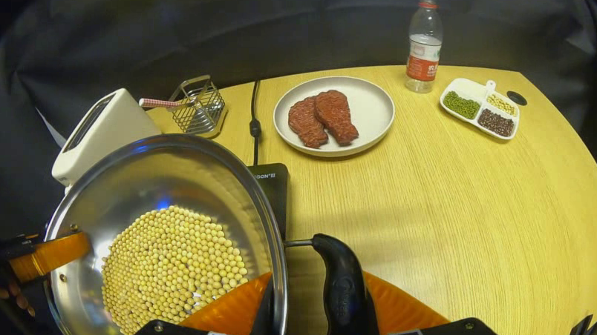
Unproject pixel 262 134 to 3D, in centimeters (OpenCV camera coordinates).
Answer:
(-6.6, -6.8, 42.7)

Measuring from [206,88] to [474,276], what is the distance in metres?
0.535

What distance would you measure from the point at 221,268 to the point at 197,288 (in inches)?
1.26

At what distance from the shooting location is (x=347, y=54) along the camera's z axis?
49.7 cm

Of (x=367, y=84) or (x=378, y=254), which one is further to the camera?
(x=367, y=84)

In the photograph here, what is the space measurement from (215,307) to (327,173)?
0.281m

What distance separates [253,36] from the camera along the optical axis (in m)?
0.453

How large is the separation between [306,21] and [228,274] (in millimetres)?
530

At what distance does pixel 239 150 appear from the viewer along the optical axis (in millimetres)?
412

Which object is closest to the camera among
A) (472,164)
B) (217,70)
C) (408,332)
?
(408,332)

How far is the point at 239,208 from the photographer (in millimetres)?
186

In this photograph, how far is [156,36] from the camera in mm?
384

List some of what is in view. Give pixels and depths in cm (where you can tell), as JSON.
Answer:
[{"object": "cable", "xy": [254, 122]}, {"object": "wooden table", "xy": [465, 217], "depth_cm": 25.3}, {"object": "divided dish", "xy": [480, 110], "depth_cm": 33.7}, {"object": "cooktop", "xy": [272, 184], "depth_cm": 28.8}, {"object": "pot", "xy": [159, 180], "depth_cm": 21.8}, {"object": "bottle", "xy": [423, 51], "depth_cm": 34.1}]

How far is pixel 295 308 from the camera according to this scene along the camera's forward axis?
22.6 centimetres

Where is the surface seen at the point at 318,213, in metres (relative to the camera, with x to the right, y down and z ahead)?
(0.027, 0.069, 0.310)

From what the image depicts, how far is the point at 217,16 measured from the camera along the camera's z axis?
15.66 inches

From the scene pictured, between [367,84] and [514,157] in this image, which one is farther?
[367,84]

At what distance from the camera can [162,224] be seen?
21.7 cm
